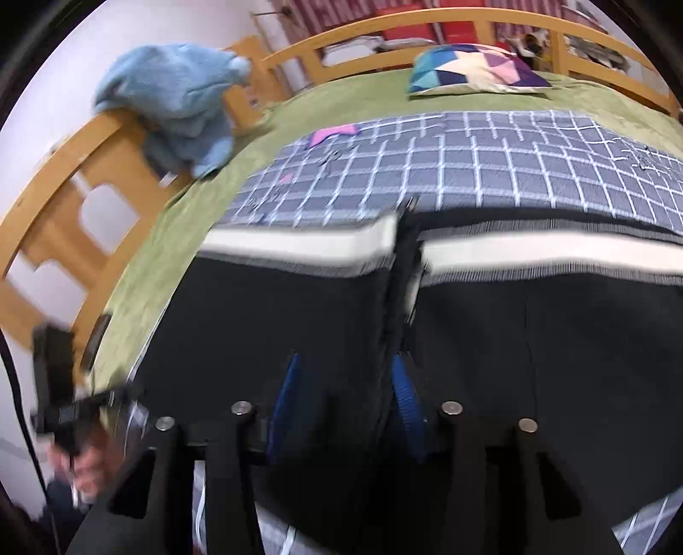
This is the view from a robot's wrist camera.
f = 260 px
Tell me the distance from the viewpoint to the blue plush near (179, 98). [centimeters] Tell me briefly.
Looks like 41.3 cm.

Quick one: depth of the pants near (533, 333)? [centimeters] Tell me briefly.
Depth: 14.0 cm.

I want to know how far the blue plush near (179, 98) is from the pants near (533, 333). [centimeters] Tell me briefly.
About 77.5 cm.

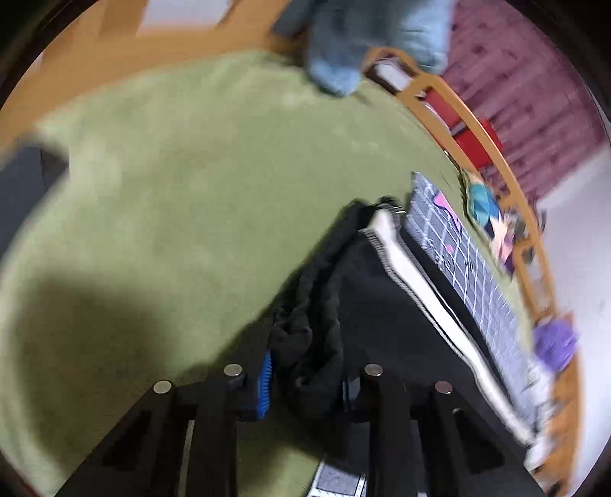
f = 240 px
Tell me the distance from the viewpoint to the spot at (176, 104). [centimeters] Tell me briefly.
Looks like 13.8 cm.

Quick one: depth of the spot at (498, 194)? [centimeters] Tell me briefly.
Depth: 136.2 cm.

I want to know how far the spot at (264, 216) is from the spot at (467, 194). [centimeters] Tell me briefly.
About 80.6 cm.

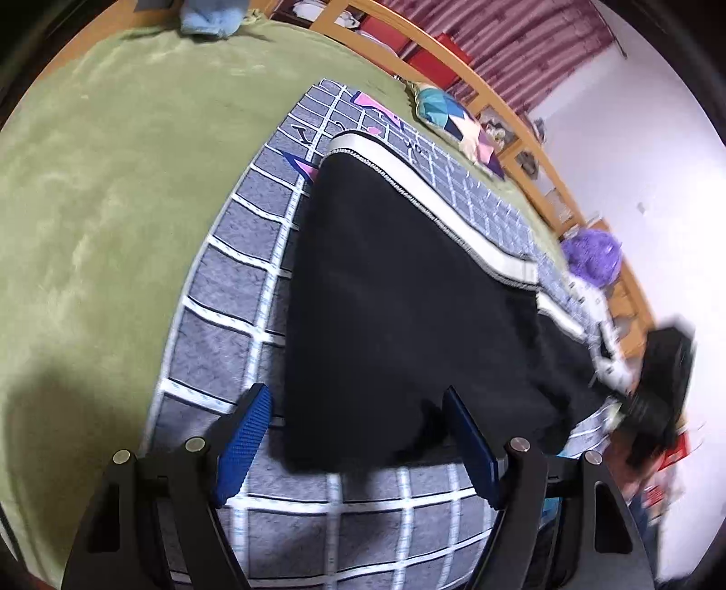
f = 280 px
Tell me the distance from the viewpoint to the grey checked sheet near (226, 317). [centimeters] Tell me briefly.
Looks like 11.1 cm.

Quick one: depth of the spot at (312, 499)? [centimeters] Tell me briefly.
Depth: 9.5 cm.

I want to know how far the spot at (316, 534) is from the spot at (474, 428). [centimeters] Tell me briefly.
About 7.7 cm.

